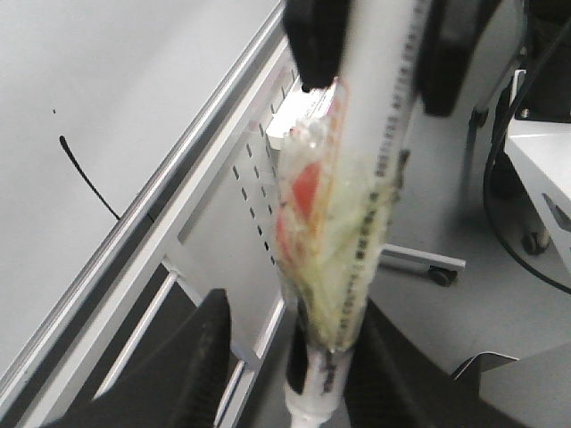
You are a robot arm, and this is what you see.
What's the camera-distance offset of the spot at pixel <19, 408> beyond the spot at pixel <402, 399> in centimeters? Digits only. 24.9
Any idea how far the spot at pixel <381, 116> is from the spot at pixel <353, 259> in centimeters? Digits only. 3.0
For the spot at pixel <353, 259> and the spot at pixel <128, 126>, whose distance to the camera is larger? spot at pixel <128, 126>
